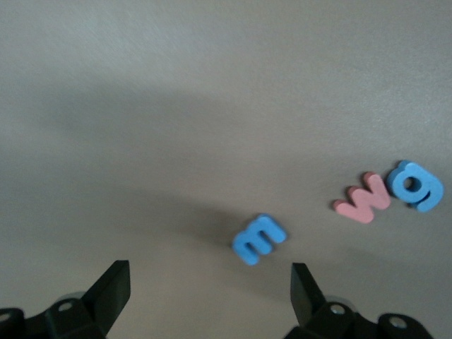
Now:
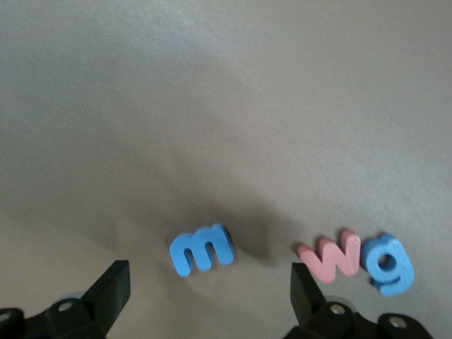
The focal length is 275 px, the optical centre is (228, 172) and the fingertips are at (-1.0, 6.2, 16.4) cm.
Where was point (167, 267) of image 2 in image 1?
[235, 263]
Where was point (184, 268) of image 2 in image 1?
[251, 258]
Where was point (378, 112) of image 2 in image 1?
[345, 70]
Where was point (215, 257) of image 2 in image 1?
[271, 240]
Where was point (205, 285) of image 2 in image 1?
[273, 266]
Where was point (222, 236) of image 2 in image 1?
[268, 222]
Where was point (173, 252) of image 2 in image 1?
[237, 250]
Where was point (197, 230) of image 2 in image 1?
[247, 226]
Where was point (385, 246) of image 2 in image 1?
[403, 171]
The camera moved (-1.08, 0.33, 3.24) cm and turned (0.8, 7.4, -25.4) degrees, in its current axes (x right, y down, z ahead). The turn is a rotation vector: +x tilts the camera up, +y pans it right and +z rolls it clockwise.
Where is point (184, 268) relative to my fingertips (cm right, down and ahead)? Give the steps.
Match in image 1: (251, 258)
Lens distortion: small, but the point shifts too little to triangulate reliably
Depth by eye ≈ 16.5 cm
Right of the camera = (x - centre x) * depth / focal length = (184 - 228) * 16.5 / 275 = -2.6 cm
Down from the camera = (y - centre y) * depth / focal length = (268 - 172) * 16.5 / 275 = 5.8 cm
Offset = (right, down, depth) - fingertips = (-2.6, 5.8, 16.5) - (-1.0, 6.2, 16.4) = (-1.6, -0.4, 0.1) cm
Is that point where the fingertips would close? yes
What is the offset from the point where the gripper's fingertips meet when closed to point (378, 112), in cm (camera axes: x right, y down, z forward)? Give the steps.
Match in image 1: (345, 70)
Lens distortion: small
Without the rotation = (345, 70) rotated by (-0.8, -7.4, 25.4) degrees = (335, 129)
Disparity in x = 335 - 378 = -43 px
Pixels from centre = 335 - 228 = 107 px
Depth = (focal length * move right - pixels from centre * move ahead) / disparity = (275 * (-1.08) - 107 * 3.24) / (-43) = (-297 - 346.68) / (-43) = -643.68 / (-43) = 15.0 cm
Right of the camera = (x - centre x) * depth / focal length = (378 - 228) * 15.0 / 275 = 8.2 cm
Down from the camera = (y - centre y) * depth / focal length = (112 - 172) * 15.0 / 275 = -3.3 cm
Offset = (right, down, depth) - fingertips = (8.2, -3.3, 15.0) - (-1.0, 6.2, 16.4) = (9.2, -9.5, -1.4) cm
Is that point where the fingertips would close? no
